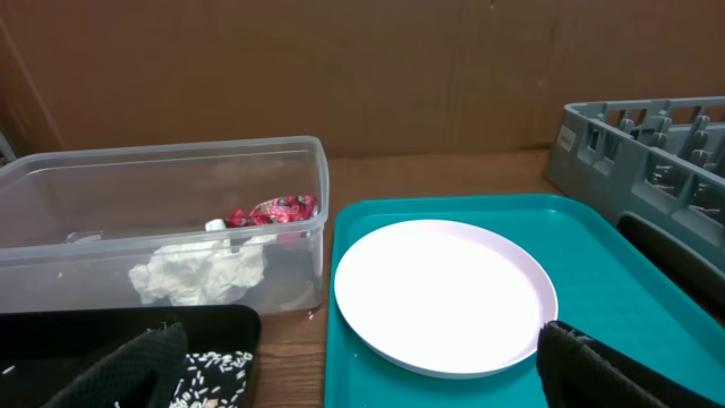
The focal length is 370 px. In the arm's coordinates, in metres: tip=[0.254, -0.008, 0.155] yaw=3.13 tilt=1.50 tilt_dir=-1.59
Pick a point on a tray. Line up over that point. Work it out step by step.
Tray: pixel (623, 304)
Spot straight below the gripper: below the image
Gap right in the image ≈ 0.231 m
Gap up in the image ≈ 0.170 m
Image right, in the arm's axes = (cos(yaw), sin(yaw)) = (cos(3.13), sin(3.13)) = (-1.000, 0.012)
Image up, in the arm's axes = (-sin(yaw), cos(yaw)) = (-0.012, -1.000)
Move = gap right × image right + gap up × image up = 0.231 × (-1.000, 0.012) + 0.170 × (-0.012, -1.000) = (-0.233, -0.167) m
New position = tip + move = (0.254, -0.008) + (-0.233, -0.167) = (0.021, -0.175) m
Length of the move = √((-0.233)² + (-0.167)²) = 0.287 m
Already lined up (within 0.02 m)? 0.287 ≥ 0.02, so no
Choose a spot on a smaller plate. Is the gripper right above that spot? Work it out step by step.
Smaller plate: pixel (446, 295)
Spot straight below the gripper: below the image
Gap right in the image ≈ 0.076 m
Gap up in the image ≈ 0.181 m
Image right, in the arm's axes = (cos(yaw), sin(yaw)) = (cos(3.13), sin(3.13)) = (-1.000, 0.012)
Image up, in the arm's axes = (-sin(yaw), cos(yaw)) = (-0.012, -1.000)
Move = gap right × image right + gap up × image up = 0.076 × (-1.000, 0.012) + 0.181 × (-0.012, -1.000) = (-0.078, -0.180) m
New position = tip + move = (0.254, -0.008) + (-0.078, -0.180) = (0.176, -0.188) m
Length of the move = √((-0.078)² + (-0.180)²) = 0.196 m
Lined up (within 0.02 m)? 0.196 ≥ 0.02, so no
